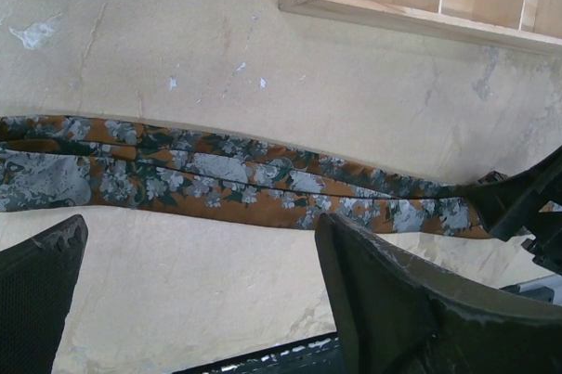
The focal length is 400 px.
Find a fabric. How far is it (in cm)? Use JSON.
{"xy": [55, 161], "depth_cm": 21.5}
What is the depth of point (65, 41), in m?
0.240
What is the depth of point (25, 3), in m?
0.227
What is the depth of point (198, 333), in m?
0.318
